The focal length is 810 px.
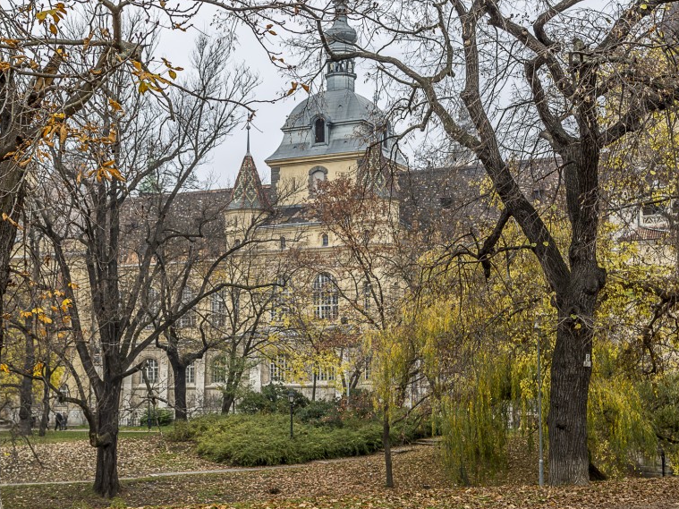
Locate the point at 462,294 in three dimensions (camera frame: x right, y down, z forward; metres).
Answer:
(2.52, 0.82, 16.55)

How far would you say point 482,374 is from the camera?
69.2 feet

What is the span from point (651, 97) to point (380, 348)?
12.7 m

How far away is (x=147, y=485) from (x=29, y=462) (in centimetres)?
440

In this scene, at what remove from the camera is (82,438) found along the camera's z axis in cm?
3365

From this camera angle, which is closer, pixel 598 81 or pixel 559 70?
pixel 598 81

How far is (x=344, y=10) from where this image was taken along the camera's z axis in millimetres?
9684

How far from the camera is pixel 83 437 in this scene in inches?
1350

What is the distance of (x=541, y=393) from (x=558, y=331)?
6473 mm

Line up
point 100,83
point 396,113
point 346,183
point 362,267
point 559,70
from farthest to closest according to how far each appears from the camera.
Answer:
1. point 346,183
2. point 362,267
3. point 396,113
4. point 559,70
5. point 100,83

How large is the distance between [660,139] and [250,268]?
2515 centimetres

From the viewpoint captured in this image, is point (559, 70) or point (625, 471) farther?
point (625, 471)

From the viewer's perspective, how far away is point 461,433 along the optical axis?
2114 centimetres

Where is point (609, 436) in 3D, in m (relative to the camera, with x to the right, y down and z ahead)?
(6.67, 4.51, 20.10)

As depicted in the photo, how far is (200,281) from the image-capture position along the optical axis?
43.1 metres

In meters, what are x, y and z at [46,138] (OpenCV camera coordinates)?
(-2.24, -0.89, 6.11)

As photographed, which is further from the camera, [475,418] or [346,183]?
[346,183]

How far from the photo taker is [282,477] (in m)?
25.9

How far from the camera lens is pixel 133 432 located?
35906mm

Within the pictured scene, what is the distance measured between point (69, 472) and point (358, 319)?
1204cm

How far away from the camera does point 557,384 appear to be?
47.4 ft

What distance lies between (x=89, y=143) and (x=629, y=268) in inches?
546

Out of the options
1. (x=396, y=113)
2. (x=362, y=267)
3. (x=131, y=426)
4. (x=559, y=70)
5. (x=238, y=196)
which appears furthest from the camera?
(x=238, y=196)
